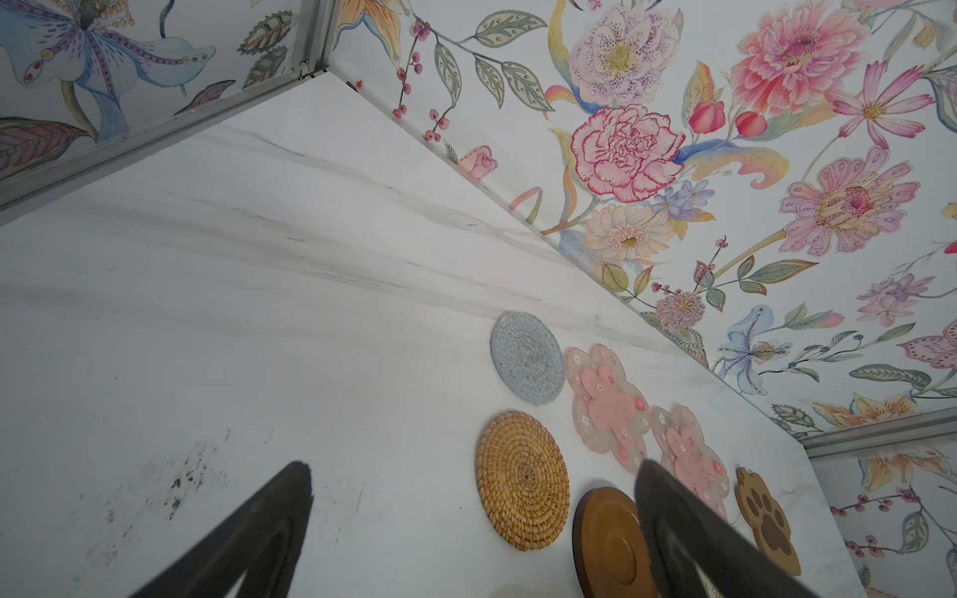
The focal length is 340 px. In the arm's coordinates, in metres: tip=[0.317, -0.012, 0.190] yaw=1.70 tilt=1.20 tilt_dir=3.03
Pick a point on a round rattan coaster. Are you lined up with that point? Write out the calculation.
Round rattan coaster: at (520, 464)
Where the gripper would land, going straight down: (323, 537)
Offset right in the image ≈ 0.160 m
Offset up in the image ≈ 0.056 m
Image right, in the arm's axes = (cos(yaw), sin(yaw)) = (cos(1.70), sin(1.70)) = (-0.129, 0.992)
Image up, in the arm's axes = (-sin(yaw), cos(yaw)) = (-0.992, -0.129)
Move = offset right × image right + offset up × image up = 0.160 × (-0.129, 0.992) + 0.056 × (-0.992, -0.129) = (-0.076, 0.151) m
Target = tip + move = (0.317, -0.012) + (-0.076, 0.151) = (0.241, 0.139) m
Distance to move = √((-0.076)² + 0.151²) = 0.169 m
Lined up (within 0.02 m)? 0.169 ≥ 0.02, so no
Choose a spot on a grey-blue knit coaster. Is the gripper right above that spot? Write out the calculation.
Grey-blue knit coaster: at (526, 354)
Where the gripper would land, going straight down: (323, 537)
Offset right in the image ≈ 0.181 m
Offset up in the image ≈ 0.168 m
Image right, in the arm's axes = (cos(yaw), sin(yaw)) = (cos(1.70), sin(1.70)) = (-0.129, 0.992)
Image up, in the arm's axes = (-sin(yaw), cos(yaw)) = (-0.992, -0.129)
Move = offset right × image right + offset up × image up = 0.181 × (-0.129, 0.992) + 0.168 × (-0.992, -0.129) = (-0.190, 0.158) m
Target = tip + move = (0.317, -0.012) + (-0.190, 0.158) = (0.127, 0.146) m
Distance to move = √((-0.190)² + 0.158²) = 0.247 m
Lined up (within 0.02 m)? 0.247 ≥ 0.02, so no
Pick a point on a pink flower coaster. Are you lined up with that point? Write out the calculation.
Pink flower coaster: at (609, 407)
Where the gripper would land, going straight down: (323, 537)
Offset right in the image ≈ 0.315 m
Offset up in the image ≈ 0.135 m
Image right, in the arm's axes = (cos(yaw), sin(yaw)) = (cos(1.70), sin(1.70)) = (-0.129, 0.992)
Image up, in the arm's axes = (-sin(yaw), cos(yaw)) = (-0.992, -0.129)
Move = offset right × image right + offset up × image up = 0.315 × (-0.129, 0.992) + 0.135 × (-0.992, -0.129) = (-0.175, 0.295) m
Target = tip + move = (0.317, -0.012) + (-0.175, 0.295) = (0.142, 0.283) m
Distance to move = √((-0.175)² + 0.295²) = 0.343 m
Lined up (within 0.02 m)? 0.343 ≥ 0.02, so no
